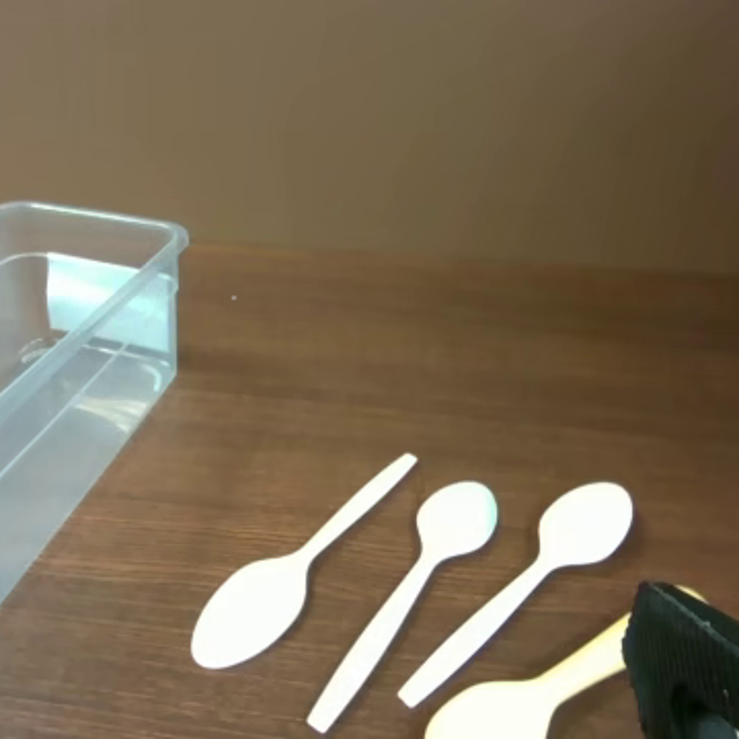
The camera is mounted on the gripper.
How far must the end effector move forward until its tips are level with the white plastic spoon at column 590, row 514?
About 20.9 cm
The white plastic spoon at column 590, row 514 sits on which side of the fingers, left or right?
Right
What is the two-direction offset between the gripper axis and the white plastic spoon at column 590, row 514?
Right 14.6 cm, down 14.0 cm
